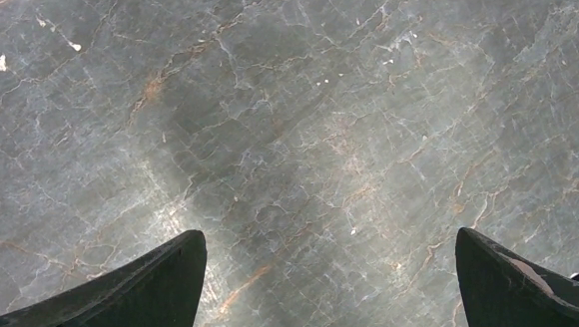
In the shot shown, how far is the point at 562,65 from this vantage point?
40.4 cm

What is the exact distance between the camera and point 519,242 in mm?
416

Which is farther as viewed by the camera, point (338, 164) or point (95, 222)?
point (338, 164)

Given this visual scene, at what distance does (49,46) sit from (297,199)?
8.32 inches

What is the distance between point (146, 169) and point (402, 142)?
0.214m

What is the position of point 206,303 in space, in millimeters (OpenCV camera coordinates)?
(-68, 116, 360)

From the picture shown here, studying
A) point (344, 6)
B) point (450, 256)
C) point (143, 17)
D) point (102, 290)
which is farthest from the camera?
point (450, 256)

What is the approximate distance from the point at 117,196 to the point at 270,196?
0.379ft

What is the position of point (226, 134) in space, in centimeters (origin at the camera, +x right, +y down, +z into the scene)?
(-4.9, -2.3, 34.9)

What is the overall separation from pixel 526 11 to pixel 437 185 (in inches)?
7.29

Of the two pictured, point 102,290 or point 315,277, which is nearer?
point 102,290

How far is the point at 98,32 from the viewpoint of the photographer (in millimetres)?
325

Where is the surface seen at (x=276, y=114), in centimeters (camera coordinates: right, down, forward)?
(-1.0, -4.0, 35.5)

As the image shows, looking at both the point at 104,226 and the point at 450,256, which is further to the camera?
the point at 450,256

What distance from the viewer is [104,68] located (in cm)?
32.8

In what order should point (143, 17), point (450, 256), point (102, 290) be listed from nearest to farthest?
point (102, 290)
point (143, 17)
point (450, 256)

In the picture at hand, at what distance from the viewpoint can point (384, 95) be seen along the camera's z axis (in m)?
0.371

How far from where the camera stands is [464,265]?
0.130 m

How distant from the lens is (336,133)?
14.42 inches

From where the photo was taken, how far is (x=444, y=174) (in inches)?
15.38

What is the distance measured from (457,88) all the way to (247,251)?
23.8 cm

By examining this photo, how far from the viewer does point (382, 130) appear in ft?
1.228

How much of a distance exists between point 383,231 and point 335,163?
0.259 feet
